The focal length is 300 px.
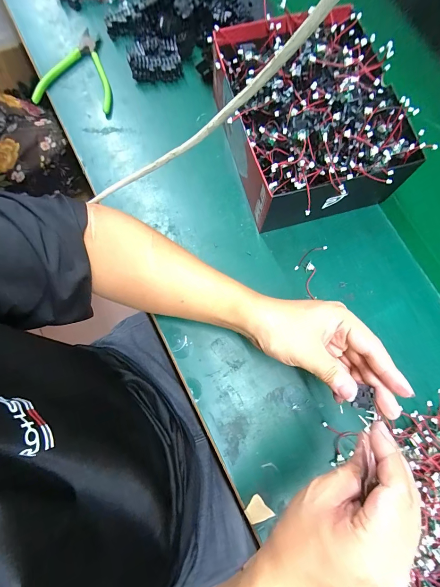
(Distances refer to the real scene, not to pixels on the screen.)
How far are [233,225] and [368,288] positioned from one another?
19.7 centimetres

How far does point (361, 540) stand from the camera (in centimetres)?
19.0

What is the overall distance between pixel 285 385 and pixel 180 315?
0.155 meters

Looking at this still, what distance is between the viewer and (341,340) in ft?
0.931

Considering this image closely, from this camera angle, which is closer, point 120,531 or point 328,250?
point 120,531

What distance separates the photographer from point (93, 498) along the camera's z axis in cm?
25.2

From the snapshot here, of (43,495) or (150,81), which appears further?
(150,81)

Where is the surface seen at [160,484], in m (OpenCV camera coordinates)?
(-0.073, 0.237, 0.361)

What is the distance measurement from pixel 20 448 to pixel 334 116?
39.6 centimetres

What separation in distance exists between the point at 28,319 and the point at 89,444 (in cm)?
13.0

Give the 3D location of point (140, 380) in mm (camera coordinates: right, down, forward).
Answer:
(-122, 135, 457)

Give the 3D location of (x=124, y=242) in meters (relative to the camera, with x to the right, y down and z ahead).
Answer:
(-0.101, -0.054, 0.317)

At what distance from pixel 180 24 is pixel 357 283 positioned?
1.467 feet

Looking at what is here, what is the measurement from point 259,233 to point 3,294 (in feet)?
0.972

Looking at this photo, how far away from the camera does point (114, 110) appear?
0.451 meters

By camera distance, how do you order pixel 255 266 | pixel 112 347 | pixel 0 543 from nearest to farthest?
pixel 0 543
pixel 255 266
pixel 112 347

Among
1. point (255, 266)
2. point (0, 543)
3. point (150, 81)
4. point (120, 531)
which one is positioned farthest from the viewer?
point (150, 81)

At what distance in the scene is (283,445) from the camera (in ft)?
1.127

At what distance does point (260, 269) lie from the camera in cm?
39.6

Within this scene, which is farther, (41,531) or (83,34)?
(83,34)

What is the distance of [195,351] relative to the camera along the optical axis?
1.219ft

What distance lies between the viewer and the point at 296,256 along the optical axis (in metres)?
0.401

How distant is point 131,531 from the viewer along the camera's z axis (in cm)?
27.7
